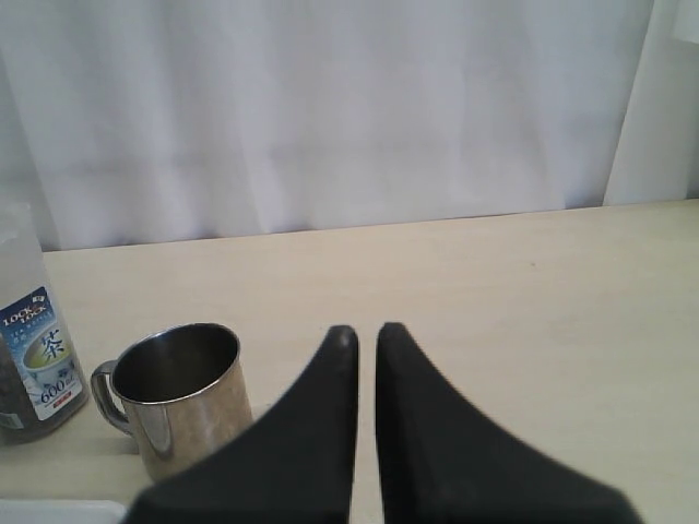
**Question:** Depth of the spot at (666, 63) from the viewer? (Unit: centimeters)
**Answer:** Approx. 63.3 cm.

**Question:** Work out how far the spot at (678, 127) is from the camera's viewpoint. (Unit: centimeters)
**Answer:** Approx. 66.8 cm.

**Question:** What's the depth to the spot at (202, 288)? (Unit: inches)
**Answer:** Approx. 23.8 in.

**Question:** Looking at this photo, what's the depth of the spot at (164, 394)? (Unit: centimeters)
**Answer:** Approx. 39.1 cm.

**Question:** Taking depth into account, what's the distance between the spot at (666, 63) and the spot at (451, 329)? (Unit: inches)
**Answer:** Approx. 16.7 in.

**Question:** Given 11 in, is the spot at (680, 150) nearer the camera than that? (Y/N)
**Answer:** N.

